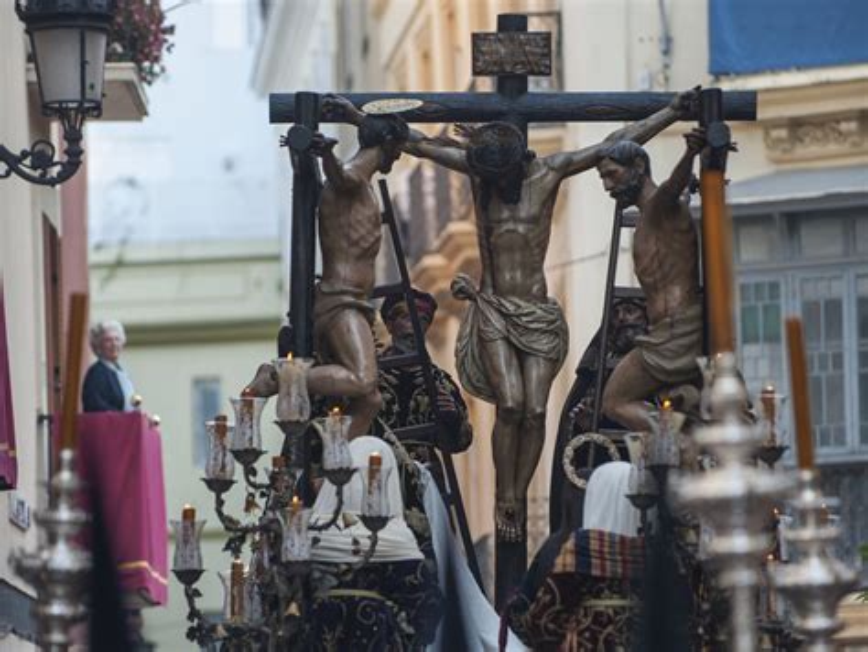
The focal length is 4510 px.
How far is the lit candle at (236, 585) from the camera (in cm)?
1942.2
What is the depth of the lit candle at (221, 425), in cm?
1893.8
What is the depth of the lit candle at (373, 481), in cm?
1826.6
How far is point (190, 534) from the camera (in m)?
18.953
